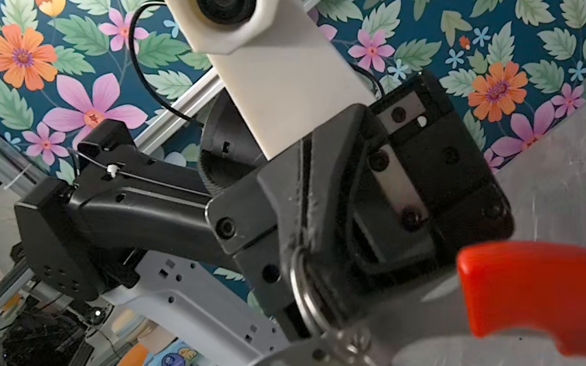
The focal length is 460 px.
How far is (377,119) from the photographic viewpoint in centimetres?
18.1

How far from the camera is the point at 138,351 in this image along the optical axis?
3.354ft

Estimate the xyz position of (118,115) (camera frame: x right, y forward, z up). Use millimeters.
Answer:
(-255, 769, 102)

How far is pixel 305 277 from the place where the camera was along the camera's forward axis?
0.102 meters

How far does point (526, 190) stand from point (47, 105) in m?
0.717

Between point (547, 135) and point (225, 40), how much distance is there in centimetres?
64.2

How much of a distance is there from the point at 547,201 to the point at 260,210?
53.1cm

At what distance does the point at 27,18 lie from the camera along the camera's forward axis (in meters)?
0.713

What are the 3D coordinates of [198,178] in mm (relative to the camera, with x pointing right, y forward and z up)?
(-66, 369, 5)

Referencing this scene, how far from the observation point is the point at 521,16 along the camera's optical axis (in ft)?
2.130

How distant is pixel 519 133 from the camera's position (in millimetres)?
736

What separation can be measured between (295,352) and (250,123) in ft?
0.349

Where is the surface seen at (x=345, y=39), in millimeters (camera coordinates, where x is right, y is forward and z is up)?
(85, 692, 209)

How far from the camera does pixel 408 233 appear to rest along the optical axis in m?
0.156

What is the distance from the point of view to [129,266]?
0.445m

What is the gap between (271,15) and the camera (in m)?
0.161

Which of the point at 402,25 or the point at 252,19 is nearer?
the point at 252,19

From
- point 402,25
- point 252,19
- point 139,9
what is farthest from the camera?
point 402,25

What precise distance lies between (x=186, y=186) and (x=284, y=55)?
0.199 m

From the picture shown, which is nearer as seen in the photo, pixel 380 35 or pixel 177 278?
pixel 177 278

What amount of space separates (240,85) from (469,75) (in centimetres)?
61.3

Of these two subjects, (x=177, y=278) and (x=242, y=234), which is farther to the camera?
(x=177, y=278)

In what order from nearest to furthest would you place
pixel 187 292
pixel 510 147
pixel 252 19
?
pixel 252 19, pixel 187 292, pixel 510 147
